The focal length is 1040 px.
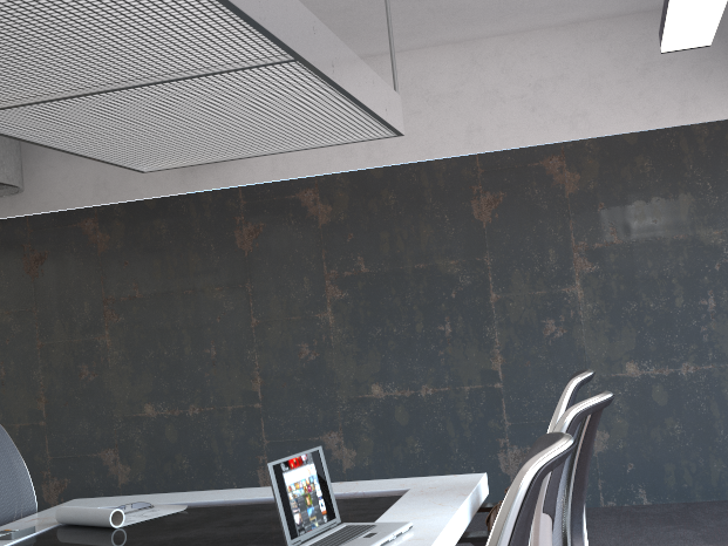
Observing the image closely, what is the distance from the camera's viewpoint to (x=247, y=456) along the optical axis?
25.5ft

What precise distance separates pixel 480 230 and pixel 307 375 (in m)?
1.65

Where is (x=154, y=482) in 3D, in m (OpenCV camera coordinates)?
(-1.60, 1.60, 7.93)

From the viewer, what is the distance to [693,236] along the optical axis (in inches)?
278

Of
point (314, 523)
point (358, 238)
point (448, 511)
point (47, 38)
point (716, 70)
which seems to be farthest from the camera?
point (358, 238)

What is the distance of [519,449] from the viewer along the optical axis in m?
7.29

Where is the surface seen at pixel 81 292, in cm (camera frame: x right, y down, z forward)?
(-221, 15, 811)

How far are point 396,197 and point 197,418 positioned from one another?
2.25m

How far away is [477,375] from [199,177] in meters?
2.57

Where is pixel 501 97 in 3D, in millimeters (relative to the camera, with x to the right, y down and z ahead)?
(972, -1242, 7376)

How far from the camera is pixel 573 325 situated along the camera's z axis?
7.22m

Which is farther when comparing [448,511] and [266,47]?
[448,511]

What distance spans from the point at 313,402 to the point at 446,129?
2212 mm

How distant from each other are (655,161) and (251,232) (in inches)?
116

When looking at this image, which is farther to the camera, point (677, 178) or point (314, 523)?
point (677, 178)

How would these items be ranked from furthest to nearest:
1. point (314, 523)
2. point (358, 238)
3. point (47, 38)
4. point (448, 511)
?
1. point (358, 238)
2. point (448, 511)
3. point (314, 523)
4. point (47, 38)

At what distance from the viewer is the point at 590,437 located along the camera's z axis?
3024 millimetres

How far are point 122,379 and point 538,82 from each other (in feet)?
12.6

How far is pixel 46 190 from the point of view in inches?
323

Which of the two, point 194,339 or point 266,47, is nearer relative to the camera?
point 266,47

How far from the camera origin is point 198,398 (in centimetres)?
786

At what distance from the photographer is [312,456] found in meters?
3.38

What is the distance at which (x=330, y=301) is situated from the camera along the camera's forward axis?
7638 mm
